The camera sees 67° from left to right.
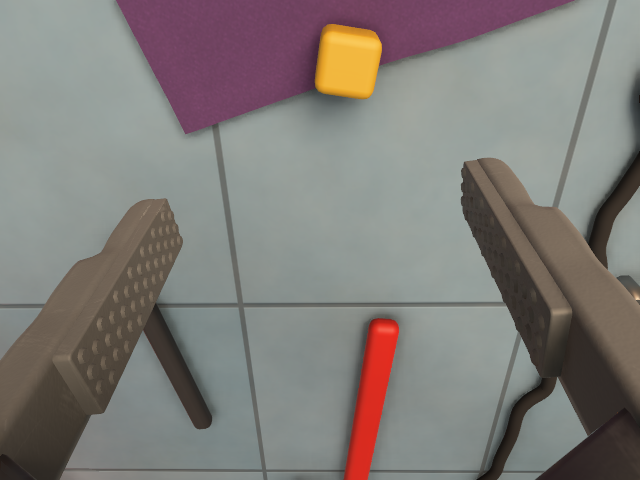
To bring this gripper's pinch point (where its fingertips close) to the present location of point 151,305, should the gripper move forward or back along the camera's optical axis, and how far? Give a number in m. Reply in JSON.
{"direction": "back", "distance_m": 0.018}

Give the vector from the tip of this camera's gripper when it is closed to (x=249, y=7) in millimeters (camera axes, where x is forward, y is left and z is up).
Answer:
(143, 40, 125)

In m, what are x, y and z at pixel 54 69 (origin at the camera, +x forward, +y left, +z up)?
(0.302, 0.167, 0.108)

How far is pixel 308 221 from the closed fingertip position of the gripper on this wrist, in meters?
0.225

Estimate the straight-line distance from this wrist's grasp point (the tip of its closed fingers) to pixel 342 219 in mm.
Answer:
224

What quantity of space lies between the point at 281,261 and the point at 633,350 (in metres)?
0.322

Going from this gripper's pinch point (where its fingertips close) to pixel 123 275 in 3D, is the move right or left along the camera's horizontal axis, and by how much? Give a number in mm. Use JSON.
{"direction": "left", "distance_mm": 42}

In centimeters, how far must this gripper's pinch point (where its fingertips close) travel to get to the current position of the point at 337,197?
21.5

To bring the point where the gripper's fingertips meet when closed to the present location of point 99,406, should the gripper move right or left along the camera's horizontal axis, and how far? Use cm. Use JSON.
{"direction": "left", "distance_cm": 4.0}

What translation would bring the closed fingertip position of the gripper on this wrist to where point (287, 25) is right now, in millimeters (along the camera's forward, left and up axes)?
(148, 18, 116)

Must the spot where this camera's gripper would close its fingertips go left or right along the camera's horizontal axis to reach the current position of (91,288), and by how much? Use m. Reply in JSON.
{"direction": "left", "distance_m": 0.046}

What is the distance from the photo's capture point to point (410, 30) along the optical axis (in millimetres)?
282

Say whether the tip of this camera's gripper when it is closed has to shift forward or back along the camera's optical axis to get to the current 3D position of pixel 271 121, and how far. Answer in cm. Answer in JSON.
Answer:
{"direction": "forward", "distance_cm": 18.4}

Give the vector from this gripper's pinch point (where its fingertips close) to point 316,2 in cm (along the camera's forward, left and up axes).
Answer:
(14.1, 0.1, 12.7)

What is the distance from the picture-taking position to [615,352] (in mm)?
67

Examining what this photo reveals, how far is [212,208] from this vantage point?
0.355 m

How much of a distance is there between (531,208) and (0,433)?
0.102m

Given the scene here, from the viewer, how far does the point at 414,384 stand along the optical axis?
45.4 cm

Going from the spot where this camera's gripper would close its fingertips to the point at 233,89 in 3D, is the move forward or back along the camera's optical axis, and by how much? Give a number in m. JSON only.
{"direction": "forward", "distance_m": 0.169}

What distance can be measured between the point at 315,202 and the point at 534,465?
15.68 inches
